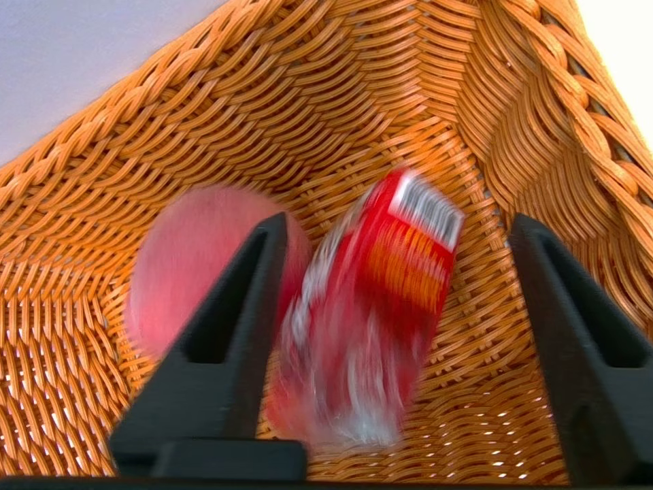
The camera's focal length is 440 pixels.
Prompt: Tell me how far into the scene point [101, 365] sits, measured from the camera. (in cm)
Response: 25.8 cm.

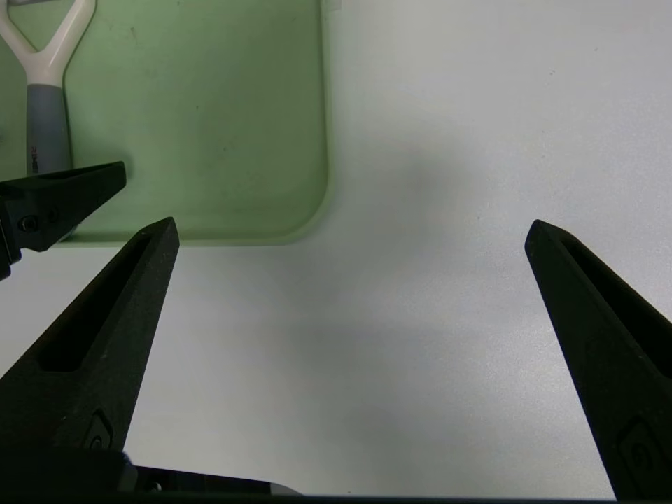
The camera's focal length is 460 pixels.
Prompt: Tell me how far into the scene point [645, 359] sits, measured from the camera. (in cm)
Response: 7.8 cm.

